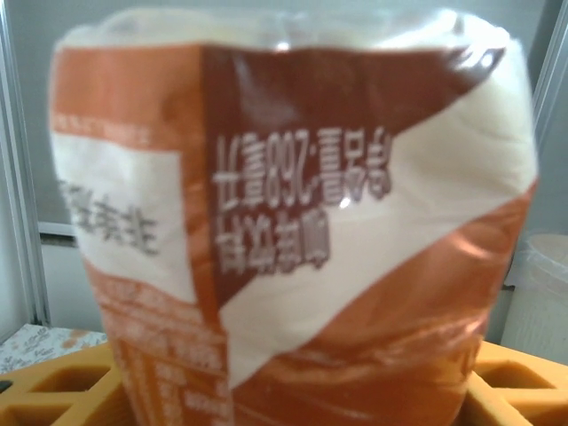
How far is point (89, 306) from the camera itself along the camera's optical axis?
91.4cm

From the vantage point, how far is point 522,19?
65.4 centimetres

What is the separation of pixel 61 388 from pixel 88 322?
1.014 m

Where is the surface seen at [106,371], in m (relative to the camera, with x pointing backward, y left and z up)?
(-0.070, 0.035, -0.032)

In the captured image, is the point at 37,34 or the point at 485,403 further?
the point at 37,34

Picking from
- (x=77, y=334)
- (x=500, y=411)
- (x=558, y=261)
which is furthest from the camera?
(x=77, y=334)

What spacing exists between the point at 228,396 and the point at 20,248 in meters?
0.938

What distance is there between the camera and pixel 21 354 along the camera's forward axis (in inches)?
27.83

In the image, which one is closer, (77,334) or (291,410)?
(291,410)

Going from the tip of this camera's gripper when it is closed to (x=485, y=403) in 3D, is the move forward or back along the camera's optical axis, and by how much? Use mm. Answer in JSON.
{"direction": "back", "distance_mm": 37}

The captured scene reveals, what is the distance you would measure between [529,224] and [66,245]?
1.090 m

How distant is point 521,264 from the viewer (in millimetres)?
704

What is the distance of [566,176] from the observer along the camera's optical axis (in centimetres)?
73.1

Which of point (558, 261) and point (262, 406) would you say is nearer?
point (262, 406)

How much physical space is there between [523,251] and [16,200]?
1.077m

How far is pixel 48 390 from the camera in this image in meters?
0.065

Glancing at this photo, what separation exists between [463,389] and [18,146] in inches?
35.77

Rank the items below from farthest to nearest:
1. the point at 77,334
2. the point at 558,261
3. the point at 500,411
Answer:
the point at 77,334
the point at 558,261
the point at 500,411

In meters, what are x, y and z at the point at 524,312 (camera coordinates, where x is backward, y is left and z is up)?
(-0.712, -0.502, -0.205)

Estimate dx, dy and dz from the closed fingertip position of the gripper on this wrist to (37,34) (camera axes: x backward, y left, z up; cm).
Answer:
(-60.2, 48.9, 39.5)

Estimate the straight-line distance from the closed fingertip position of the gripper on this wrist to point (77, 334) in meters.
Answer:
0.856

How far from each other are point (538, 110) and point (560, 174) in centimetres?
15.1

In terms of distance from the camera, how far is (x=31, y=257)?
79.6 centimetres

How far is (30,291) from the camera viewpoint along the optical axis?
817 millimetres

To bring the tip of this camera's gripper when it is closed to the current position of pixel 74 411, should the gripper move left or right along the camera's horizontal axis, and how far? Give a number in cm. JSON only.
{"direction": "left", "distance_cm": 3.5}

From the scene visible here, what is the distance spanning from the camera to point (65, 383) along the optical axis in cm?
7.0

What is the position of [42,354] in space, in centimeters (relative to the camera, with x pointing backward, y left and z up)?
(-71.2, 49.0, -29.1)
